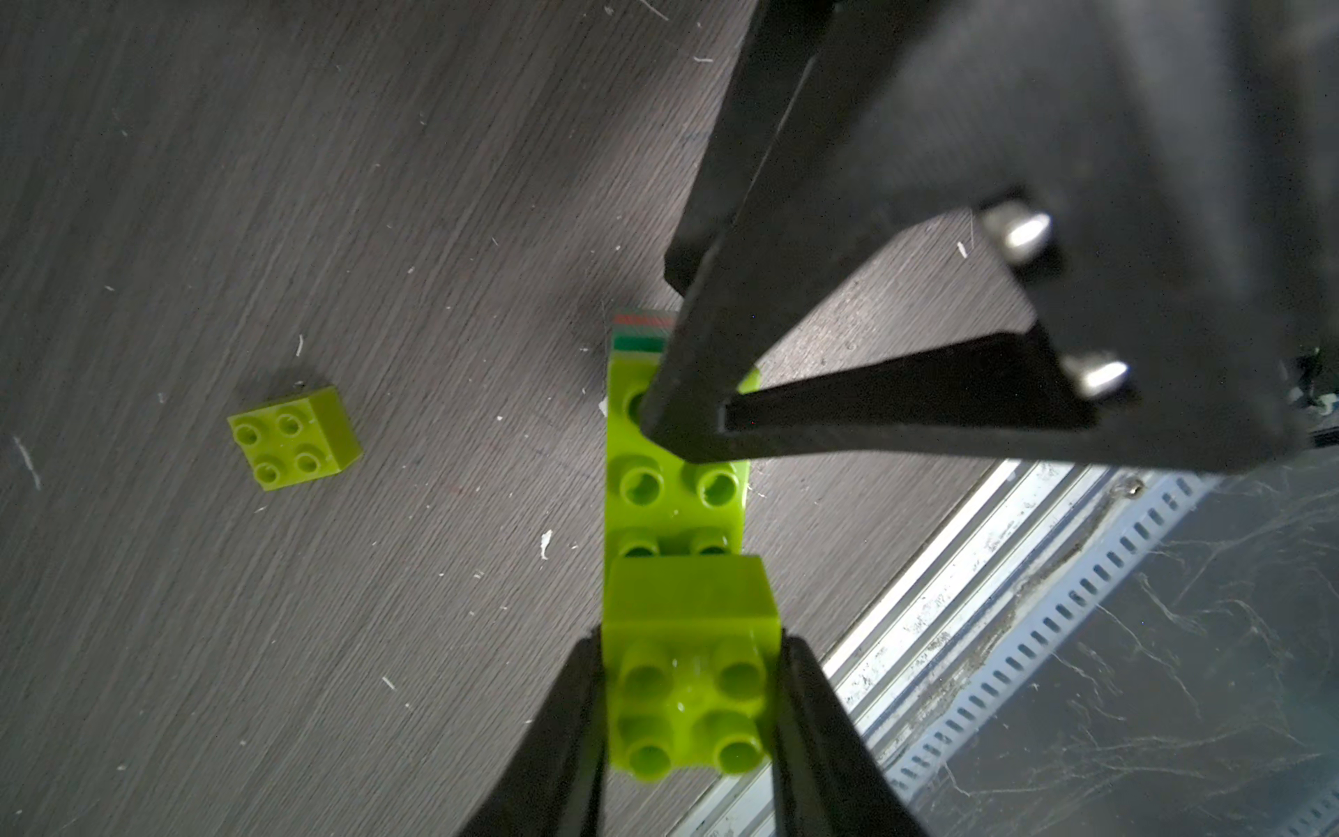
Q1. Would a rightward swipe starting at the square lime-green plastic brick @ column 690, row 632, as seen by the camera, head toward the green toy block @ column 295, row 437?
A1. no

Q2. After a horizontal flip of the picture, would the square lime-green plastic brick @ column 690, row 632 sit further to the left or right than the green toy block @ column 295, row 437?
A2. left

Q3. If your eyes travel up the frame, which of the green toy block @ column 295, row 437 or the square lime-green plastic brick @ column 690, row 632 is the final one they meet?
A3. the green toy block

